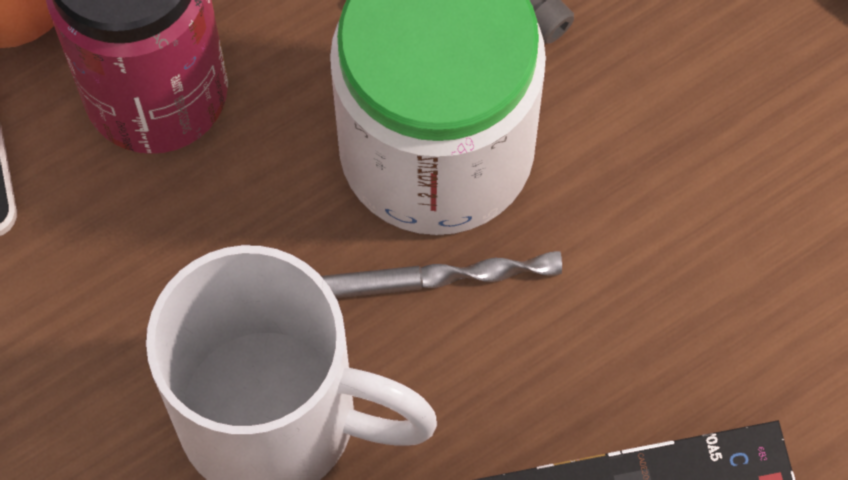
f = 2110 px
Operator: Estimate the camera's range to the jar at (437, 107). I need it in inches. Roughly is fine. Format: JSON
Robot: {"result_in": 31}
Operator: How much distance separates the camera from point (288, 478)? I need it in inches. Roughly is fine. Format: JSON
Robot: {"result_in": 33}
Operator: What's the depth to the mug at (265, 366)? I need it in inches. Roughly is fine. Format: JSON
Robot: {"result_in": 34}
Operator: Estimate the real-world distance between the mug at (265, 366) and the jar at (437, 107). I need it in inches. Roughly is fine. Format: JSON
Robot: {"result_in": 6}
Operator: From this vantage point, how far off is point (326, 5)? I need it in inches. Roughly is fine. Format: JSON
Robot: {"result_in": 37}
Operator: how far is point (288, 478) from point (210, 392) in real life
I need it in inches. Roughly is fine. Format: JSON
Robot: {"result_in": 2}
